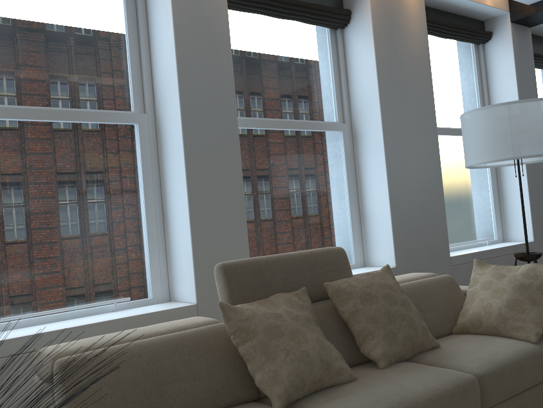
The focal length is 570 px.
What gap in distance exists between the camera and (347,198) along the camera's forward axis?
4.58m

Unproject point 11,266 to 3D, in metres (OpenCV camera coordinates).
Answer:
(-1.37, 0.33, 3.04)

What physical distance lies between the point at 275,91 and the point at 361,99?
0.76 m

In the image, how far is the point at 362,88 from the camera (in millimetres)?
4538

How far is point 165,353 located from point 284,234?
6.59ft

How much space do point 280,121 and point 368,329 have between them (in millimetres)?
1982

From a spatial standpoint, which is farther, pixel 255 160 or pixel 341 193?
pixel 341 193

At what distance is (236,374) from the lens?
2.35 meters

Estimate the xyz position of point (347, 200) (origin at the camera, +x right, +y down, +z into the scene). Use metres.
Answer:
(0.61, -0.03, 4.57)

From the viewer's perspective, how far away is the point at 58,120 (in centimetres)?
324

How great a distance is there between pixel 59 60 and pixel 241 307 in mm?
1885

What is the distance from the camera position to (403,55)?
4.62 meters

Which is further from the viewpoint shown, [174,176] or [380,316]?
[174,176]

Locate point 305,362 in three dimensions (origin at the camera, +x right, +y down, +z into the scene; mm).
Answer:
(140, 641, 2315)

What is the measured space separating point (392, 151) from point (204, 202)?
5.77 ft

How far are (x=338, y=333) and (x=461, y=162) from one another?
133 inches

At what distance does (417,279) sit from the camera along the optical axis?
11.2ft

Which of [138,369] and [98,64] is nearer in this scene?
[138,369]

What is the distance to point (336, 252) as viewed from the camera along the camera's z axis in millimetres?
3004

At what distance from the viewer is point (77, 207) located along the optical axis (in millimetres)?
3277

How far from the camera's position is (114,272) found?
3.38m

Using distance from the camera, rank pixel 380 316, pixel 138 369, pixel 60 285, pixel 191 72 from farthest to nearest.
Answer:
pixel 191 72 > pixel 60 285 > pixel 380 316 > pixel 138 369

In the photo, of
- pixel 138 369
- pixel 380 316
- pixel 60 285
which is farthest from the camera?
pixel 60 285
